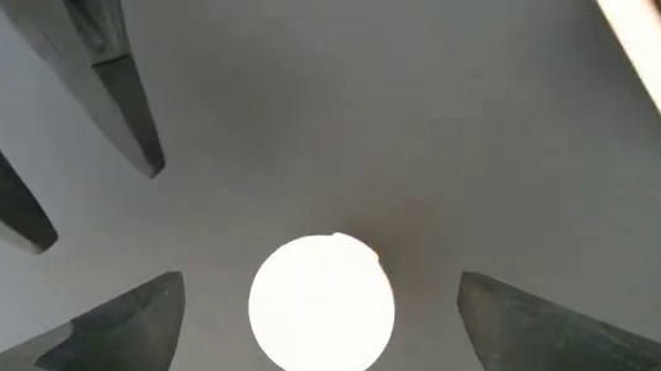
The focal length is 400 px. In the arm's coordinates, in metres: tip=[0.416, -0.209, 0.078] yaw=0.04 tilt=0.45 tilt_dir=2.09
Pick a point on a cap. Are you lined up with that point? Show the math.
Cap: pixel (321, 306)
Going straight down, the gripper lands at: (332, 289)
Gap right in the image ≈ -0.003 m
Gap up in the image ≈ -0.005 m
Image right, in the arm's axes = (cos(yaw), sin(yaw)) = (cos(0.04), sin(0.04)) = (0.999, 0.040)
Image up, in the arm's axes = (-sin(yaw), cos(yaw)) = (-0.040, 0.999)
Move = gap right × image right + gap up × image up = -0.003 × (0.999, 0.040) + (-0.005) × (-0.040, 0.999) = (-0.003, -0.005) m
Goal = tip + move = (0.416, -0.209) + (-0.003, -0.005) = (0.413, -0.214) m
Length of the move = √((-0.003)² + (-0.005)²) = 0.006 m
Lined up (within 0.02 m)? 0.006 < 0.02, so yes
